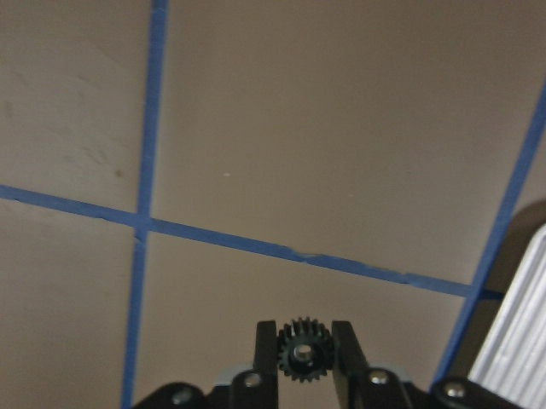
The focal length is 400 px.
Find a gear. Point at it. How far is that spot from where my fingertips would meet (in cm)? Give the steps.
Where the fingertips would meet: at (303, 347), depth ~ 16.0 cm
Gear: at (305, 345), depth ~ 15.0 cm
Ahead = object depth - fingertip depth = 15.0 - 16.0 = -1.0 cm
Right of the fingertips ~ 0.0 cm
Down from the fingertips ~ -0.4 cm
Straight-line distance = sqrt(ahead**2 + right**2 + down**2) = sqrt((-1.0)**2 + 0.0**2 + (-0.4)**2) = 1.1 cm
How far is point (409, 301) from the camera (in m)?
0.288
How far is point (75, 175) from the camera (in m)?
0.273
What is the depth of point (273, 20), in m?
0.235
